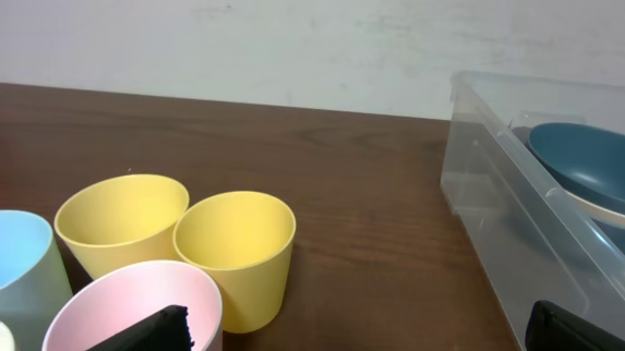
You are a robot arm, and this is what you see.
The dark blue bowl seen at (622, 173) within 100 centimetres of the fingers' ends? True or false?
true
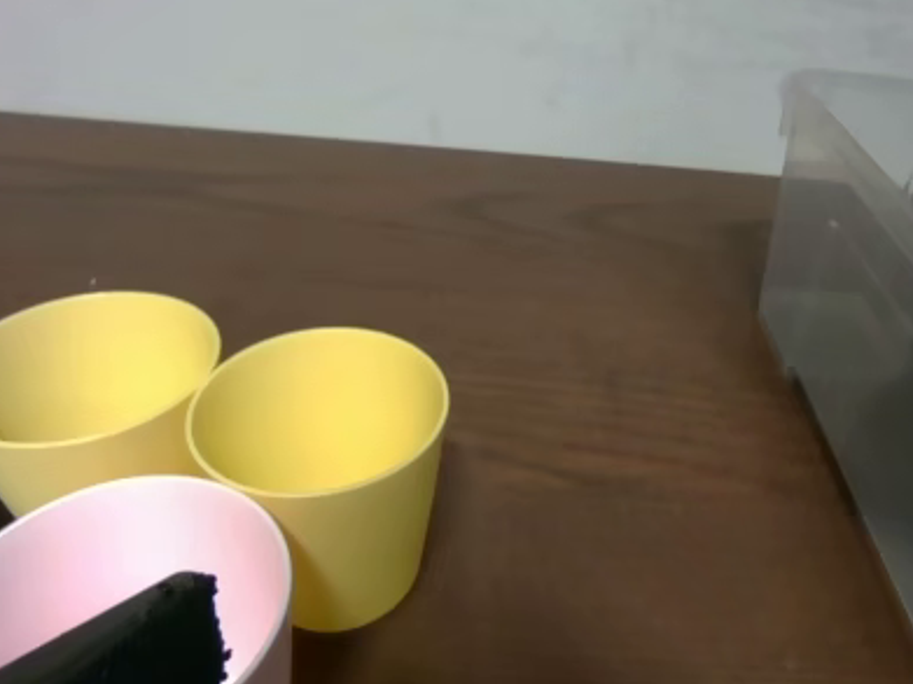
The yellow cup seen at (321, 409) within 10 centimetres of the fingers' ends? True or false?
false
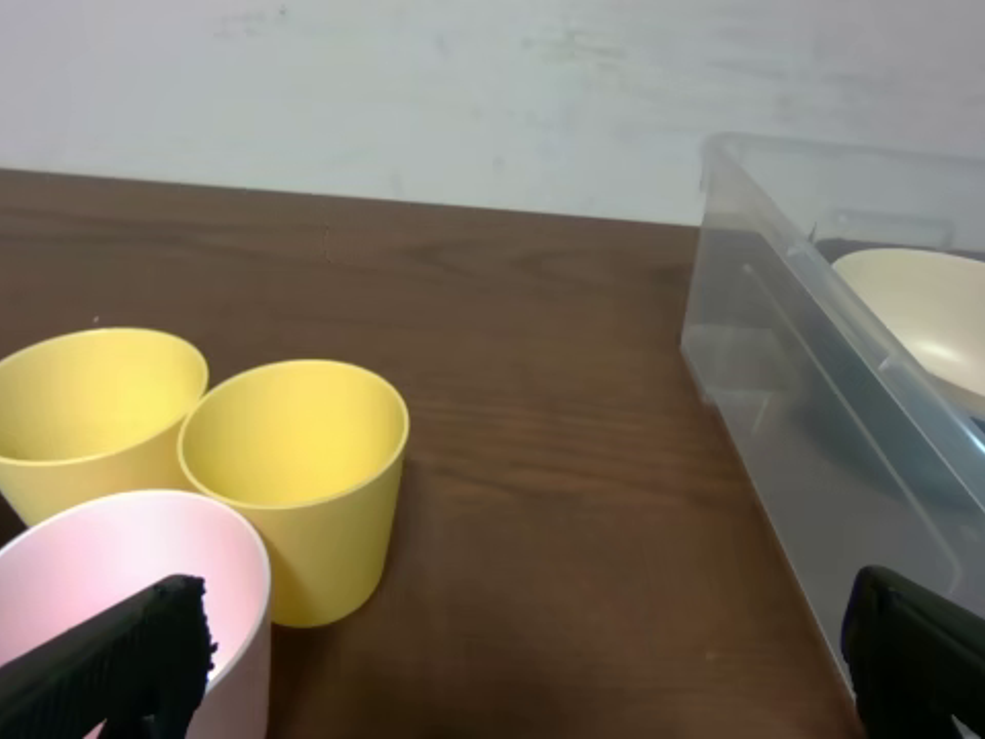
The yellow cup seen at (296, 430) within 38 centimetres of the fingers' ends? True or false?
true
